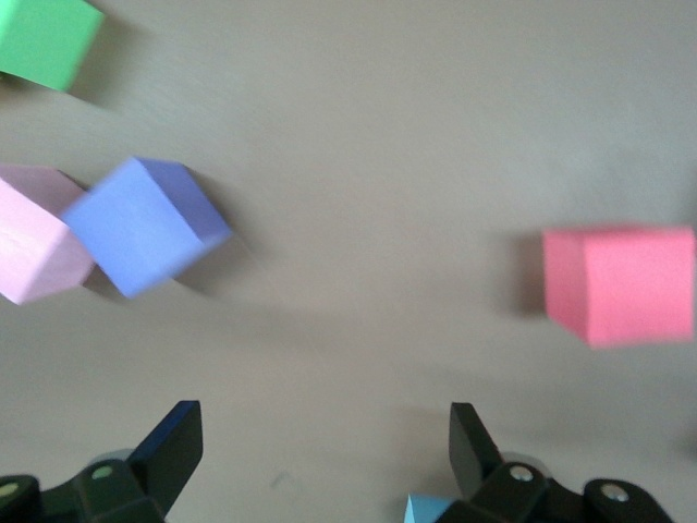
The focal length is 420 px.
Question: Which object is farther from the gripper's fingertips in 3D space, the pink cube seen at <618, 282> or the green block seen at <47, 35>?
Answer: The green block.

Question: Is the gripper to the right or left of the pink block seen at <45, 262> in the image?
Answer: Right.

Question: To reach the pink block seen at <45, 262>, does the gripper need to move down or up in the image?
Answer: Up.

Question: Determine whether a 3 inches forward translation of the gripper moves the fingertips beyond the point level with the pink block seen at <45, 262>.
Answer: No.

